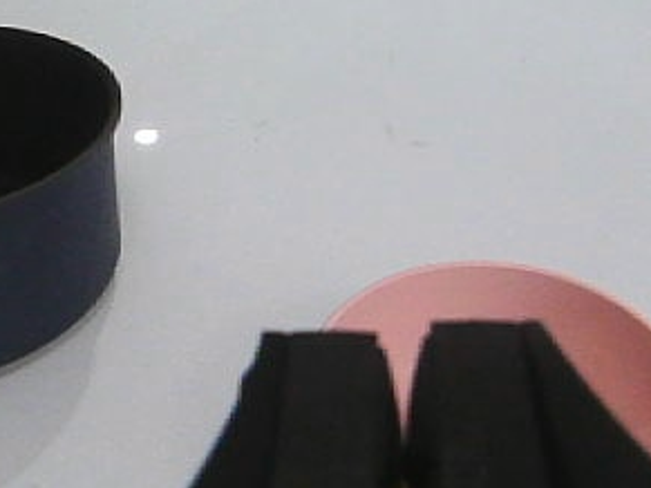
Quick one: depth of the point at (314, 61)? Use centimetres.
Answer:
70.5
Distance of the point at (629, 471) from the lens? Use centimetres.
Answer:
8.7
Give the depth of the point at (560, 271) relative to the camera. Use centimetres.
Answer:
53.1
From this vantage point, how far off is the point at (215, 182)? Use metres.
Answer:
0.588
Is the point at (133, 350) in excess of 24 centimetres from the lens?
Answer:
yes
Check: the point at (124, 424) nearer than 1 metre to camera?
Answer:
yes
